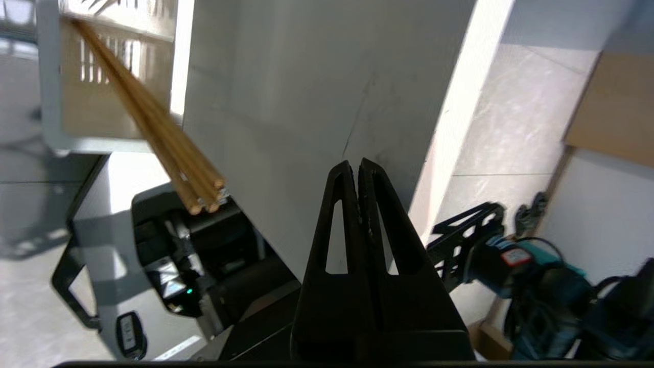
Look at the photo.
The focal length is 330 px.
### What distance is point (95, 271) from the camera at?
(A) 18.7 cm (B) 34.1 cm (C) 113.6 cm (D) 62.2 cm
D

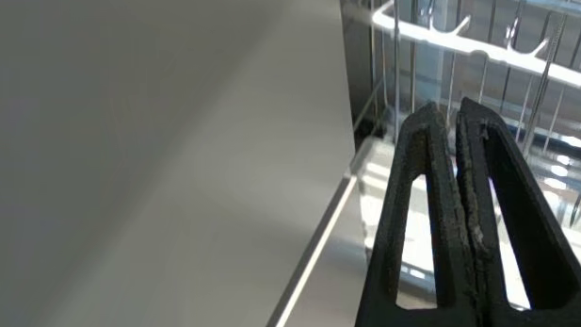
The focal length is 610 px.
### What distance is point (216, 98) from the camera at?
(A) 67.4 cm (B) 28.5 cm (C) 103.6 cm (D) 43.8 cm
B

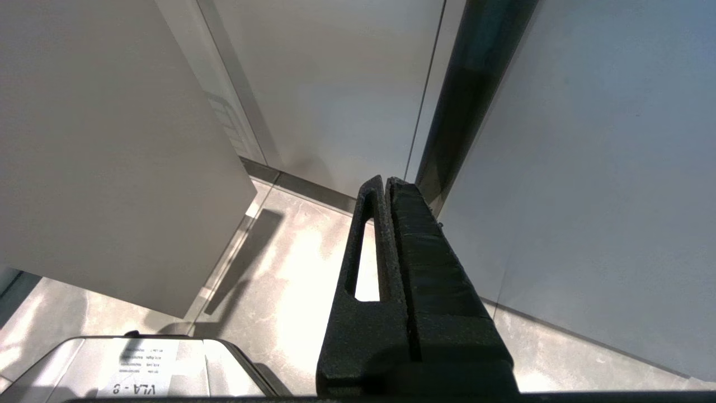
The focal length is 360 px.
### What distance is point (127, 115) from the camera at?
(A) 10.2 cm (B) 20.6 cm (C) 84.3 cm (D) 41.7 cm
D

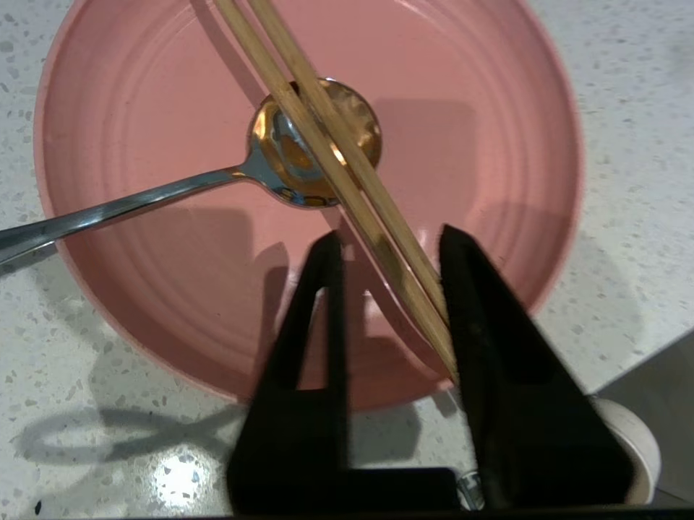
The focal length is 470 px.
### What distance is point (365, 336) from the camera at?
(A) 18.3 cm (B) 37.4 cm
A

